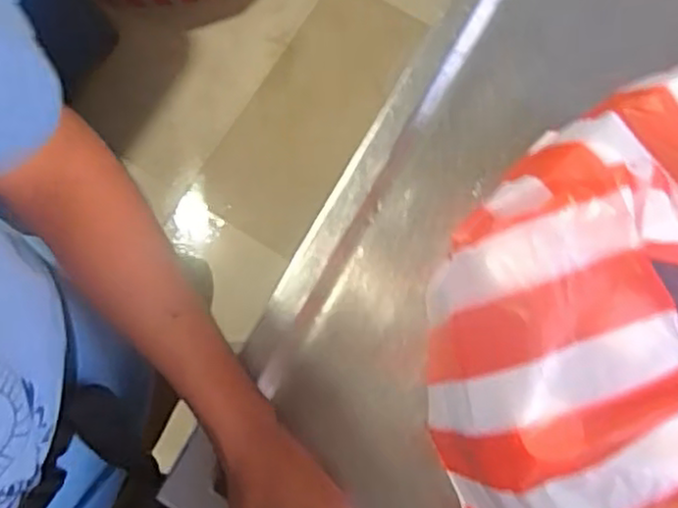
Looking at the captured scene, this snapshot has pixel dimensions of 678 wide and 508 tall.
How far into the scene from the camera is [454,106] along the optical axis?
1.973 ft

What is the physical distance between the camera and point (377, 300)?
0.565 meters

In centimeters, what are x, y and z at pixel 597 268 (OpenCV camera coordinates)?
(11.9, 0.5, 33.3)

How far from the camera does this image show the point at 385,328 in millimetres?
565

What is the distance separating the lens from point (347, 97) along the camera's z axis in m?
1.545

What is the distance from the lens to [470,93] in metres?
0.610

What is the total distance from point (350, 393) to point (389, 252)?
113 millimetres

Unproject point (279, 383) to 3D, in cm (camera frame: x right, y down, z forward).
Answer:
(-4.6, 9.7, 55.6)

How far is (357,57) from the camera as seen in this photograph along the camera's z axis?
5.034 feet

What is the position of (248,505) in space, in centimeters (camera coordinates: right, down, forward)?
(-5.9, 16.1, 47.9)

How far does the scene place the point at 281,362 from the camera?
0.555 m

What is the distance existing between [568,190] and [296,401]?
0.298 metres

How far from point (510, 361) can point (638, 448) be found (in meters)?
0.065

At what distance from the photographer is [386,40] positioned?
151.8cm

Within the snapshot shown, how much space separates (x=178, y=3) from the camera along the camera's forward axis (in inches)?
57.96
